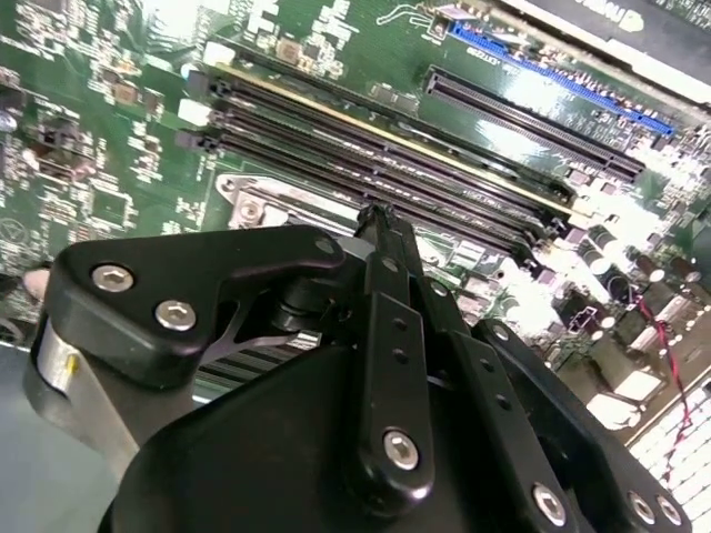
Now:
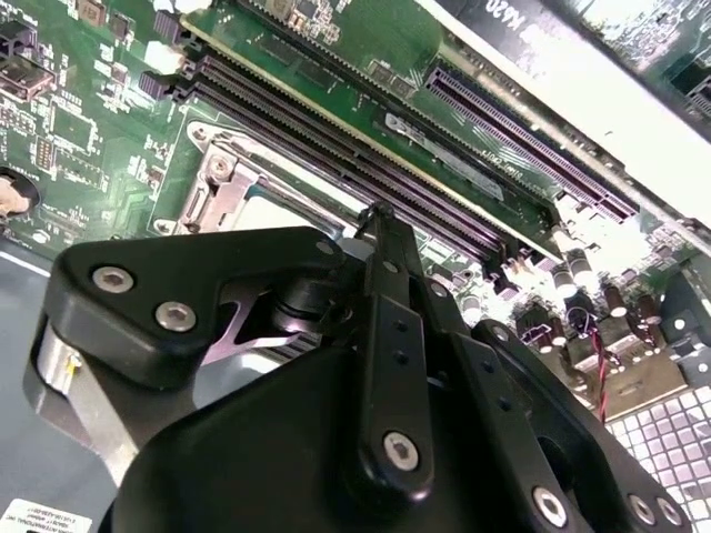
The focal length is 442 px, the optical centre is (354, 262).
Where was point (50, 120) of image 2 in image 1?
[89, 204]
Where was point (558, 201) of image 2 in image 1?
[567, 179]
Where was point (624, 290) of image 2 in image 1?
[655, 256]
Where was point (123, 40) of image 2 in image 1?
[154, 113]
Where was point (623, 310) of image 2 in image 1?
[661, 273]
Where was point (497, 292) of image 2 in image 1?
[535, 277]
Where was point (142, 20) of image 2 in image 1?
[171, 92]
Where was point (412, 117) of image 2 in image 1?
[419, 127]
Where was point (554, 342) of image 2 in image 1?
[604, 325]
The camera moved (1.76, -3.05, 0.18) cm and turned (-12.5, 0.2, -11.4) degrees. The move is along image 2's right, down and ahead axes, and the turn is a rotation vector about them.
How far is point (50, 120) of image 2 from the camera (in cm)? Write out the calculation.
Same point in image 1: (89, 204)
Lens distortion: small
Without the rotation = (89, 204) rotated by (12.5, -0.2, 11.4) degrees = (96, 45)
Disparity in y = 45 - 120 = -75 px
Pixels from centre = 45 - 262 = -217 px
Depth = (focal length * move down - pixels from centre * move ahead) / disparity = (442 * (-3.05) - (-217) * 0.18) / (-75) = (-1348.1 - (-39.06)) / (-75) = -1309.04 / (-75) = 17.5 cm
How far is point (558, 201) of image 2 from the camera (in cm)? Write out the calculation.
Same point in image 1: (567, 179)
Lens distortion: small
Without the rotation = (567, 179) rotated by (12.5, -0.2, 11.4) degrees = (600, 122)
Disparity in y = 122 - 201 = -79 px
Pixels from centre = 122 - 262 = -140 px
Depth = (focal length * move down - pixels from centre * move ahead) / disparity = (442 * (-3.05) - (-140) * 0.18) / (-79) = (-1348.1 - (-25.2)) / (-79) = -1322.9 / (-79) = 16.7 cm
